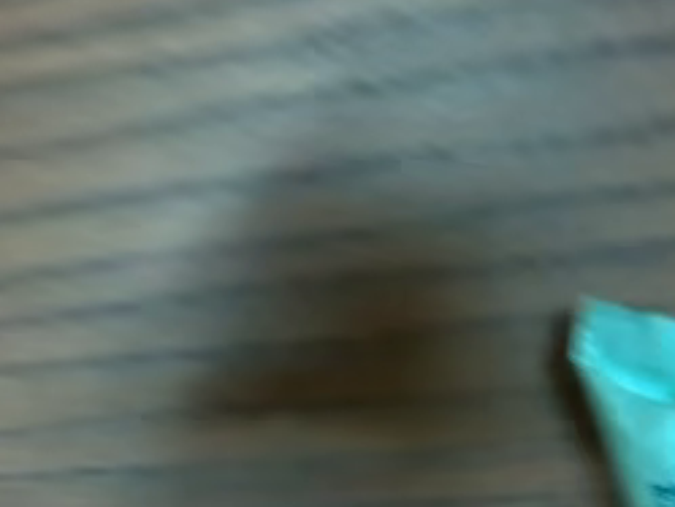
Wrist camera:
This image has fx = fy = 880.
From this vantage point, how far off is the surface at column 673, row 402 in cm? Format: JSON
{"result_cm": 12.4}
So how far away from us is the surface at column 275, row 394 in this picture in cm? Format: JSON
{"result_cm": 13.3}
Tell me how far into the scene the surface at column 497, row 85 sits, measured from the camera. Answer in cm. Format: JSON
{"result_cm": 13.2}
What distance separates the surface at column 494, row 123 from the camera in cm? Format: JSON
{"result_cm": 13.2}
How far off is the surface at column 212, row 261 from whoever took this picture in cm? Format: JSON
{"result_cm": 13.3}
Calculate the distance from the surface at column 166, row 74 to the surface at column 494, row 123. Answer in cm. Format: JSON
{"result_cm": 4.9}
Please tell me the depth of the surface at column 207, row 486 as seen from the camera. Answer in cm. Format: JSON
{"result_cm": 13.3}
